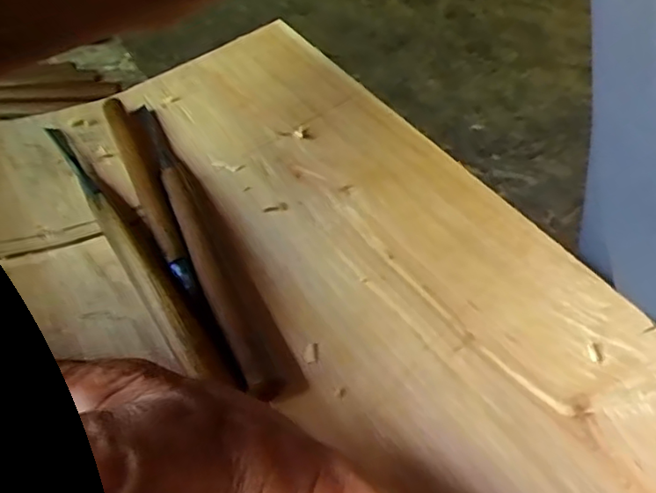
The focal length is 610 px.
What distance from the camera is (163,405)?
0.176m

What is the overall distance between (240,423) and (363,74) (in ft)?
4.853

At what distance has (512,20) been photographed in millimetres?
1902

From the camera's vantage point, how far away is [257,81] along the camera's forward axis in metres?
0.451

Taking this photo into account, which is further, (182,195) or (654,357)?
(182,195)

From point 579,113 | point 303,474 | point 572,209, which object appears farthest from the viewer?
point 579,113

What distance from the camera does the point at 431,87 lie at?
61.52 inches

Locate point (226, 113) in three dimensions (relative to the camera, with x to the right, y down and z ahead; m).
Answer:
(-0.071, -0.093, 0.430)

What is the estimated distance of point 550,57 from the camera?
178.2 centimetres

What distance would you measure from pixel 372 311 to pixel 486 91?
4.561 ft

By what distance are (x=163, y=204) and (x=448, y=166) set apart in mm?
170

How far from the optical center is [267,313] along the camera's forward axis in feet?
1.014

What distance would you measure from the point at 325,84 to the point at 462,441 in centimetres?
27.1

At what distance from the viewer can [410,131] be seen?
0.399m

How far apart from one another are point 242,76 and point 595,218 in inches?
10.78

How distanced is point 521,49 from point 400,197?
1598 millimetres

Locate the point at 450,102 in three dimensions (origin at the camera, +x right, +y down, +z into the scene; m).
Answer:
(0.304, -0.357, 1.523)

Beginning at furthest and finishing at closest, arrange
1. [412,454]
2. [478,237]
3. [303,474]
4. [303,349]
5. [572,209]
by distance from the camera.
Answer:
[572,209]
[478,237]
[303,349]
[412,454]
[303,474]

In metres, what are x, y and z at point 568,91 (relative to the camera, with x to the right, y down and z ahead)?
(0.635, -0.410, 1.622)

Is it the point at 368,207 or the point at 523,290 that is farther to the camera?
the point at 368,207

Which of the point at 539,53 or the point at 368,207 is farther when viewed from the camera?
the point at 539,53

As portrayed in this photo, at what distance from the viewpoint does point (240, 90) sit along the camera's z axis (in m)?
0.445

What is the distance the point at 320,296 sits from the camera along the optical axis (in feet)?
1.046
